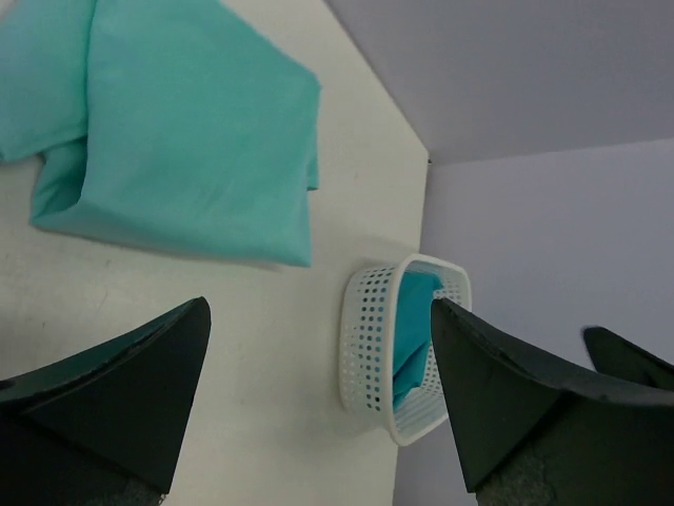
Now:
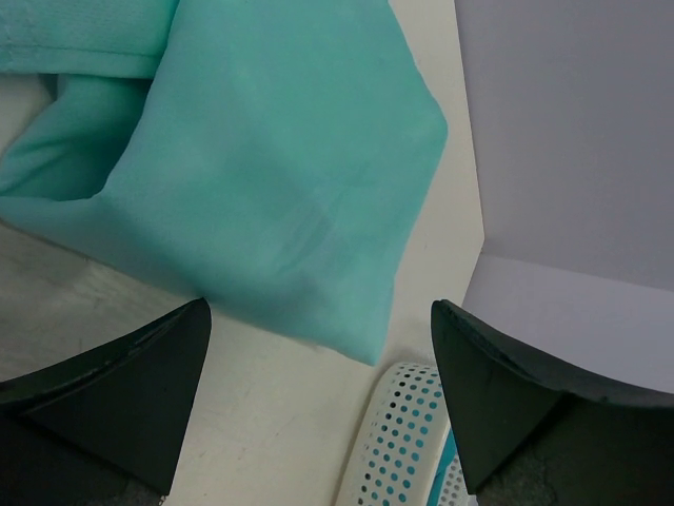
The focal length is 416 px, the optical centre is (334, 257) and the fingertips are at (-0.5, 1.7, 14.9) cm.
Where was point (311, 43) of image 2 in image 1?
[179, 76]
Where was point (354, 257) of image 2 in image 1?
[254, 198]
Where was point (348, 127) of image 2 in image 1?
[225, 116]
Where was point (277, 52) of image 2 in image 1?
[157, 94]
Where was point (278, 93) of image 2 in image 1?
[165, 118]
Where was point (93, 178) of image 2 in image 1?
[76, 194]
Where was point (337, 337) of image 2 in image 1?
[260, 250]
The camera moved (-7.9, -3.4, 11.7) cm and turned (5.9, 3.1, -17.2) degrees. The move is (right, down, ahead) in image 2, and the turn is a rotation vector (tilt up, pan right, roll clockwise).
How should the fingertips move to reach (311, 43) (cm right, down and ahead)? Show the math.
Match in image 1: (179, 76)
Lens distortion: small
With the camera's turn undone = (179, 76) rotated by (-5.9, -3.1, 17.2) degrees = (214, 82)
Disparity in x = 214 - 311 = -97 px
Pixels from centre = 214 - 334 = -120 px
Depth = (focal length * move right - pixels from centre * move ahead) / disparity = (416 * (-7.9) - (-120) * 11.7) / (-97) = (-3286.4 - (-1404)) / (-97) = -1882.4 / (-97) = 19.4 cm
Right of the camera = (x - centre x) * depth / focal length = (311 - 334) * 19.4 / 416 = -1.1 cm
Down from the camera = (y - centre y) * depth / focal length = (43 - 257) * 19.4 / 416 = -10.0 cm
Offset = (right, down, depth) - fingertips = (-1.1, -10.0, 19.4) - (-0.5, 1.7, 14.9) = (-0.6, -11.7, 4.5) cm
Is that point where the fingertips would close? no
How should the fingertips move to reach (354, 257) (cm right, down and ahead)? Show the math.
Match in image 1: (254, 198)
Lens distortion: small
With the camera's turn undone = (254, 198) rotated by (-5.9, -3.1, 17.2) degrees = (247, 216)
Disparity in x = 247 - 354 = -107 px
Pixels from centre = 247 - 334 = -87 px
Depth = (focal length * move right - pixels from centre * move ahead) / disparity = (416 * (-7.9) - (-87) * 11.7) / (-107) = (-3286.4 - (-1017.9)) / (-107) = -2268.5 / (-107) = 21.2 cm
Right of the camera = (x - centre x) * depth / focal length = (354 - 334) * 21.2 / 416 = 1.0 cm
Down from the camera = (y - centre y) * depth / focal length = (257 - 257) * 21.2 / 416 = 0.0 cm
Offset = (right, down, depth) - fingertips = (1.0, 0.0, 21.2) - (-0.5, 1.7, 14.9) = (1.5, -1.7, 6.3) cm
Is that point where the fingertips would close? no
